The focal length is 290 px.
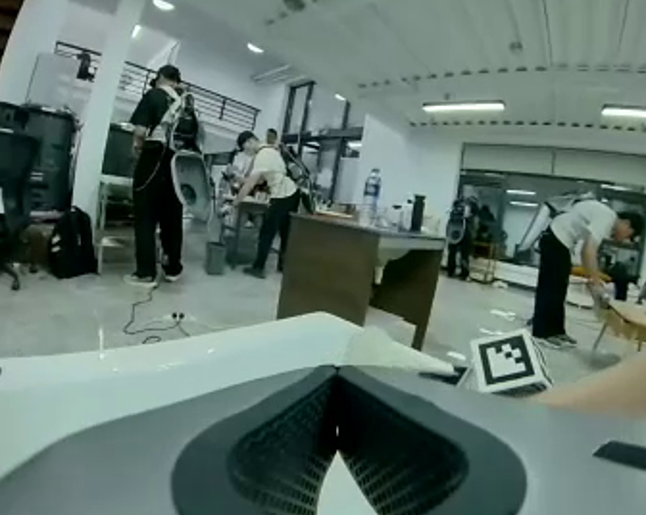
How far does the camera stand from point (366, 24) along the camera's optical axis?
98.17 inches

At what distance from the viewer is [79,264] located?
6.223 ft

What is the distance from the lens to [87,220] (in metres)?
1.980

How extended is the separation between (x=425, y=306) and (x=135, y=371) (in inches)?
60.79

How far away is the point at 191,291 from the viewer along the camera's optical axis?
84.74 inches

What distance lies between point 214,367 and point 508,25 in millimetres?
3412

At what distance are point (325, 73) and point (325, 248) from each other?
3.412 meters

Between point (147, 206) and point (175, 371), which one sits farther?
point (147, 206)

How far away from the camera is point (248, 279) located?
275.8 cm

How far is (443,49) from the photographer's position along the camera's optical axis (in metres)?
2.667

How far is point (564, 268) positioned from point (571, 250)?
0.478 feet

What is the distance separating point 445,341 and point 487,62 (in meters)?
3.167

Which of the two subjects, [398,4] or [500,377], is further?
[398,4]

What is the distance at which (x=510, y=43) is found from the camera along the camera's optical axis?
2202 mm

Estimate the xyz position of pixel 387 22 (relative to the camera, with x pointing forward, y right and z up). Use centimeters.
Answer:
(239.7, 64.7, 242.2)

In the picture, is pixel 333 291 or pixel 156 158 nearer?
pixel 333 291

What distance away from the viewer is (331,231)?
1116 mm

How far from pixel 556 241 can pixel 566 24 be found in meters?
2.040

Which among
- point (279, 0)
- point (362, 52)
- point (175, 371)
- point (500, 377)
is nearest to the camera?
point (500, 377)

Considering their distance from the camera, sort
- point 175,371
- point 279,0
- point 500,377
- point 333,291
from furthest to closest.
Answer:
point 279,0
point 333,291
point 175,371
point 500,377

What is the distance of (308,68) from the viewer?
10.772 ft

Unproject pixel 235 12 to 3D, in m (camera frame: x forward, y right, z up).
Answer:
(2.406, -0.970, 2.561)

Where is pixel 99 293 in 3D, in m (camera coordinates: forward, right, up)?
(1.717, -1.501, -0.269)
